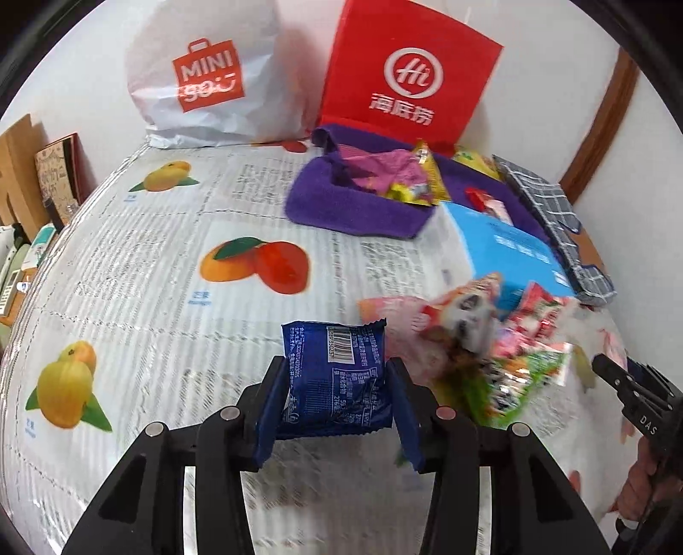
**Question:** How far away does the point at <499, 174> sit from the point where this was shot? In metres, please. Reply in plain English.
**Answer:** Measured from the camera, the point at <499, 174> is 0.405 metres away.

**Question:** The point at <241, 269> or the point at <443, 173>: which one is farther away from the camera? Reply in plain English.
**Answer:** From the camera's viewpoint, the farther of the point at <241, 269> and the point at <443, 173> is the point at <443, 173>.

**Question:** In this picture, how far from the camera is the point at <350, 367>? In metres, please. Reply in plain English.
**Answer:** Looking through the camera, the point at <350, 367> is about 0.105 metres away.

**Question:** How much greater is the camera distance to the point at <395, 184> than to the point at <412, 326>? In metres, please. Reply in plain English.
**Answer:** Measured from the camera, the point at <395, 184> sits behind the point at <412, 326> by 0.087 metres.

